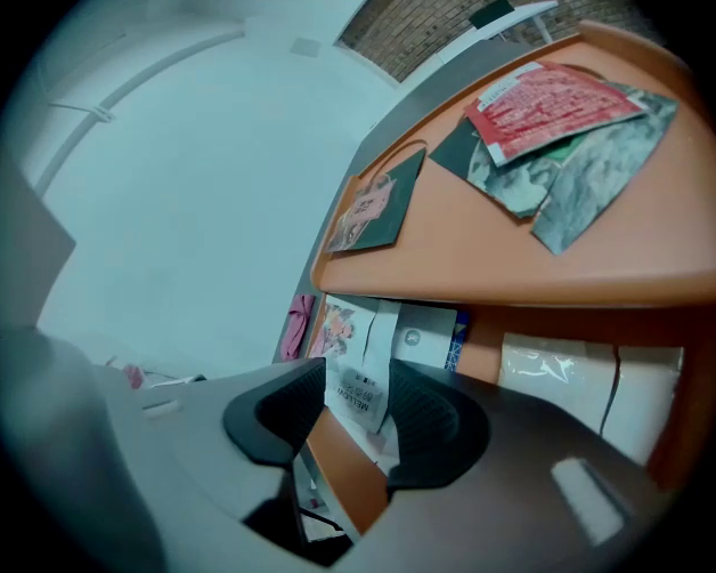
(1) i need the depth for the spot at pixel [250, 332]
(Unit: meters) Number only.
Solution: 0.510
(2) quick q: the spot at pixel [237, 314] under 0.2 m from the cam?
Solution: Nope
(3) Compute the depth of the spot at pixel [252, 313] in camera coordinates. (Unit: meters) Number only.
Solution: 0.518
(4) Need depth of the spot at pixel [423, 258] from the camera. (Unit: meters) Number only.
Solution: 0.068
(5) What depth does the camera see the spot at pixel [301, 282] at (meters)? Number only.
Solution: 0.568
(6) What's the length of the vector from the spot at pixel [237, 314] to the spot at pixel [252, 313] (meters)? Number only.
Solution: 0.048
(7) How far back from the lens is the spot at pixel [298, 219] (meters)? Number only.
Solution: 0.609
